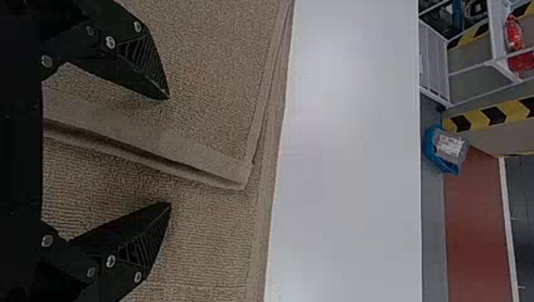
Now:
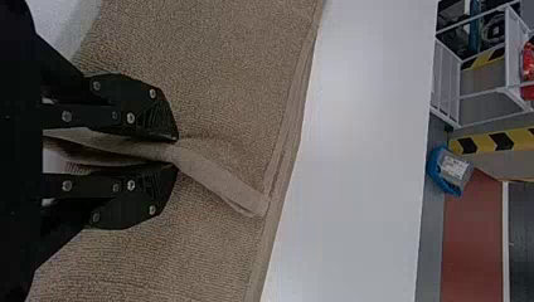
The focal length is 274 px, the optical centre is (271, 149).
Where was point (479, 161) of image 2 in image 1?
[473, 138]
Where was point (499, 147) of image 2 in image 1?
[492, 122]
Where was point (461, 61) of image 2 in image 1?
[447, 40]
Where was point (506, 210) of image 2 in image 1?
[505, 186]
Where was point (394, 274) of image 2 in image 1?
[397, 228]
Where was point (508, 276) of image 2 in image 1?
[512, 250]
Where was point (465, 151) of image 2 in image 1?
[459, 129]
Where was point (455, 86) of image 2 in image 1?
[443, 65]
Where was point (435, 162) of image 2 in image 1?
[430, 142]
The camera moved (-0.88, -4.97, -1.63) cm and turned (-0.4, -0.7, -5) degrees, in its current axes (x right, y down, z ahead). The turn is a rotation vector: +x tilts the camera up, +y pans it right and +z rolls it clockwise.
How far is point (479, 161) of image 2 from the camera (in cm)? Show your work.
In image 1: (473, 138)
Lens distortion: small
With the camera's turn undone = (473, 138) rotated by (0.4, 0.7, 5) degrees = (479, 154)
Disparity in y = 154 - 161 = -7 px, too small to triangulate
Depth by eye ≈ 196.2 cm
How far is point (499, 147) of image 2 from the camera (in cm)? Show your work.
In image 1: (492, 122)
Lens distortion: small
With the camera's turn undone = (492, 122) rotated by (0.4, 0.7, 5) degrees = (499, 140)
Disparity in y = 140 - 147 = -7 px, too small to triangulate
Depth by eye ≈ 170.1 cm
